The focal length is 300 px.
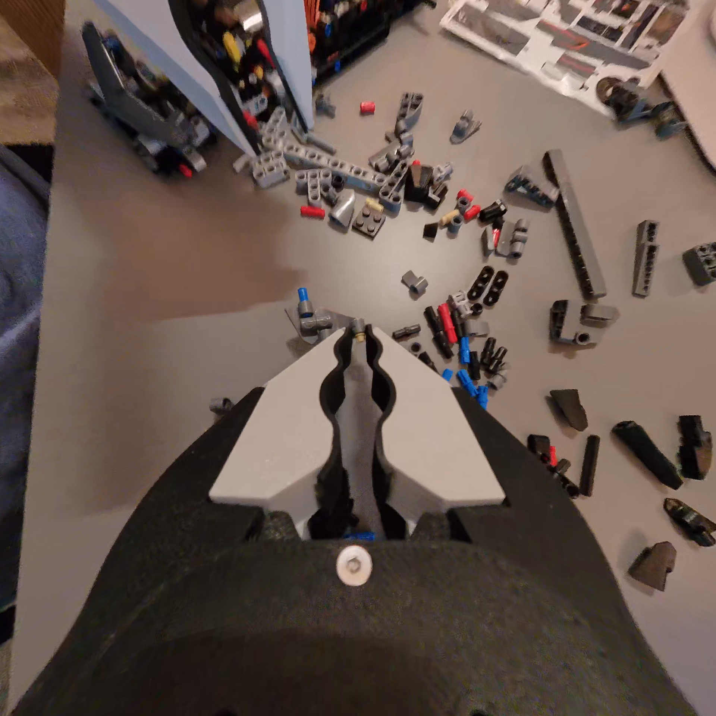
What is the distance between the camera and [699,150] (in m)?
0.20

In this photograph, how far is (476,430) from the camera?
0.08m

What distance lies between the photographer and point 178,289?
0.18m

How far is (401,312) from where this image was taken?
180 millimetres

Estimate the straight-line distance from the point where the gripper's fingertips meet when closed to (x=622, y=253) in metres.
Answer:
0.17

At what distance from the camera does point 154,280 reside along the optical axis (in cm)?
18.7

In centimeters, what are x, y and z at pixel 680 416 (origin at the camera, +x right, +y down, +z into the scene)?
(17.5, 3.2, 16.3)

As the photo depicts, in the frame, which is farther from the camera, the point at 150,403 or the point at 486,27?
the point at 486,27

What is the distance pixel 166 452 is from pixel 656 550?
0.25 m

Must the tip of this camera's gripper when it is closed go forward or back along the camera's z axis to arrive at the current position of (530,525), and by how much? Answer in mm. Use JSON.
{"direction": "back", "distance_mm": 93}

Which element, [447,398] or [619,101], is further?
[619,101]

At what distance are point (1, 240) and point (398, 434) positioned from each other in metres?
0.25

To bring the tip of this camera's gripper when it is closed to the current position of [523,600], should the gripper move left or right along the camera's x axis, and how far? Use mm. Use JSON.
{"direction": "right", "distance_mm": 25}

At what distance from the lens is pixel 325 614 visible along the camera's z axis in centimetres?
4.4

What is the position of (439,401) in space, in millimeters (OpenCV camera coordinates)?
(24, 13, 89)

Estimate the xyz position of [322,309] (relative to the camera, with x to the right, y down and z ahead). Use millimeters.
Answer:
(-20, -27, 170)

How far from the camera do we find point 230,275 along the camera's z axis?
187 millimetres

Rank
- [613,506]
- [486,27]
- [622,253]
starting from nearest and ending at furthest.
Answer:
[613,506] < [622,253] < [486,27]

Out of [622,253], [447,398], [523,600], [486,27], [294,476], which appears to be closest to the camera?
[523,600]

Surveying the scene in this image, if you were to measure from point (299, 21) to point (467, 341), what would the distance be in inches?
5.96

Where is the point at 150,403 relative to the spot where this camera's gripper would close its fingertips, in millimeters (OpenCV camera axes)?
(-118, 41, 18)

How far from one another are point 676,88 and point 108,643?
1.239 ft

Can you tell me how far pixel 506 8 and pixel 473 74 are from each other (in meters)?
0.07

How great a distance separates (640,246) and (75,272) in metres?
0.35

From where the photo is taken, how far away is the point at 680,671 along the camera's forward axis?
13.9cm

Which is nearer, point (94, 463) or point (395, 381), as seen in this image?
point (395, 381)

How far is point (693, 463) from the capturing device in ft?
0.50
